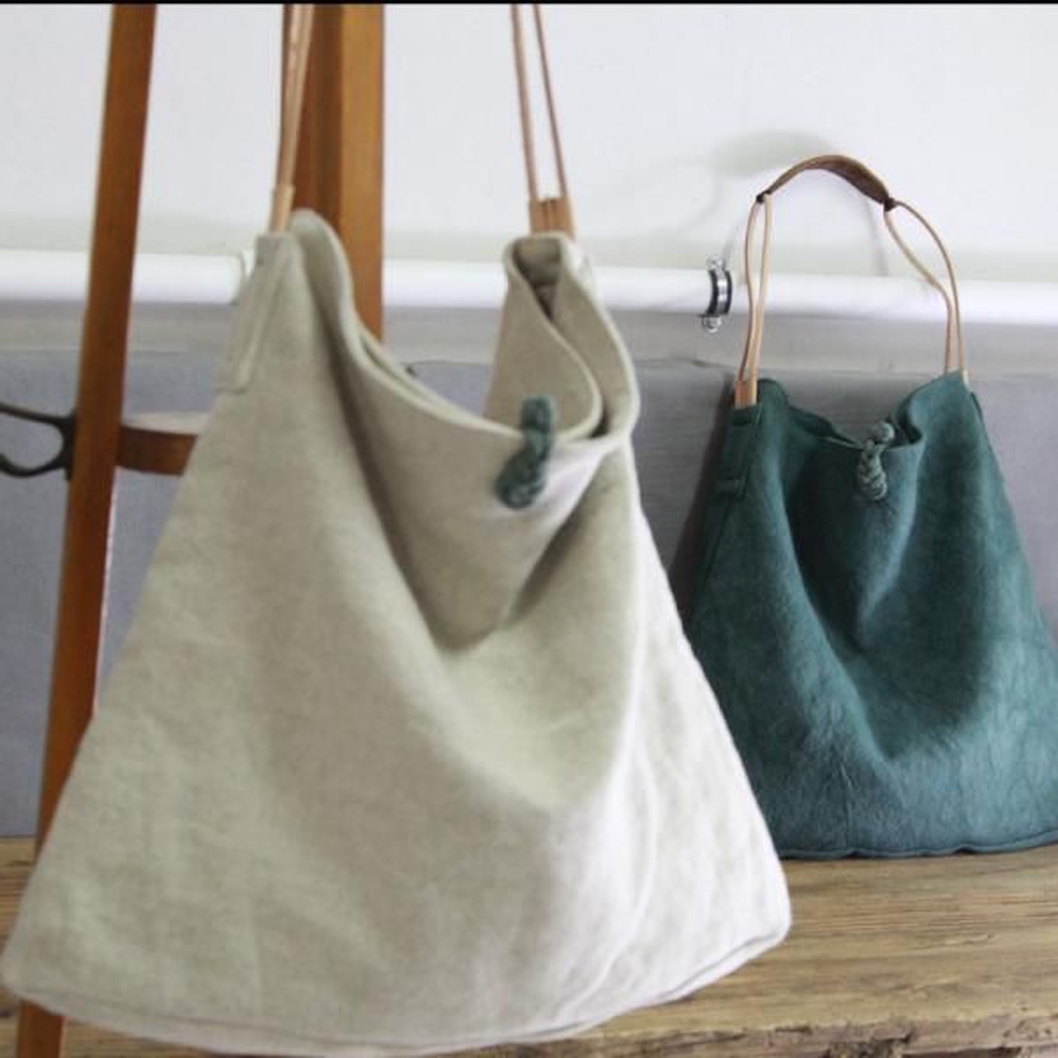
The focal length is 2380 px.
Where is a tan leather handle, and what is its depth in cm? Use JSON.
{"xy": [889, 210], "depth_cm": 202.6}
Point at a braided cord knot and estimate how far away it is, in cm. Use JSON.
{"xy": [529, 455], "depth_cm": 130.0}
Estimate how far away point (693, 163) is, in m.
2.00
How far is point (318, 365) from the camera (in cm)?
133.2
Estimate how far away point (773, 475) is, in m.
1.91
